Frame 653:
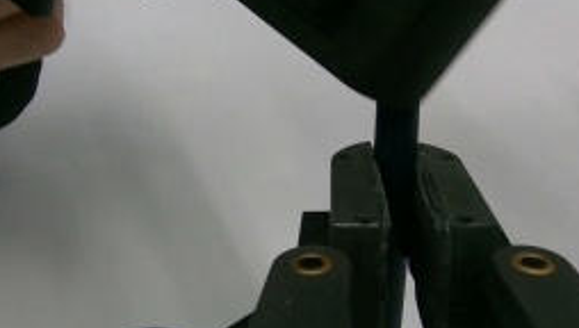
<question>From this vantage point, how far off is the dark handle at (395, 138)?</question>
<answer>About 0.092 meters</answer>
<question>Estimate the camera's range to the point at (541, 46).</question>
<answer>About 0.287 meters</answer>
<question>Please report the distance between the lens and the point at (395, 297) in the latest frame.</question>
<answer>About 0.095 meters</answer>
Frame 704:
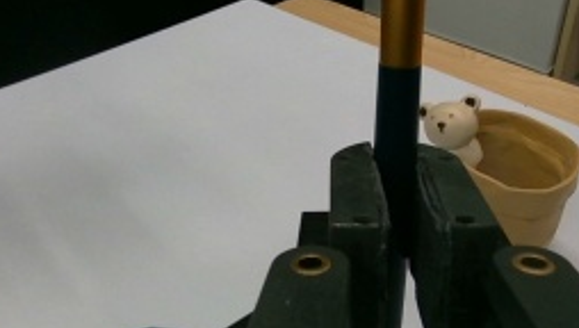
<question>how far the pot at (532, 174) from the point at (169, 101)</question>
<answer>About 0.329 meters</answer>
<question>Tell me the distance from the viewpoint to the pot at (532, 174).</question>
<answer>About 0.282 meters</answer>
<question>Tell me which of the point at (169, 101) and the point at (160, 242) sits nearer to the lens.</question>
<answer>The point at (160, 242)</answer>
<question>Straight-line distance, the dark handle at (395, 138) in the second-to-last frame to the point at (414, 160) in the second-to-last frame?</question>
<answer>About 0.006 meters</answer>
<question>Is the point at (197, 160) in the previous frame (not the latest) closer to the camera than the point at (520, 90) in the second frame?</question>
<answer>Yep</answer>
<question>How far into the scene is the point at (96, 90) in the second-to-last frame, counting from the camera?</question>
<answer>About 0.281 meters</answer>
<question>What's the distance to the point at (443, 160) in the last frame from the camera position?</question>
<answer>About 0.100 meters</answer>
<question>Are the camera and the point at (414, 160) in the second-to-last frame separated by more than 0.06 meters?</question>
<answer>Yep</answer>
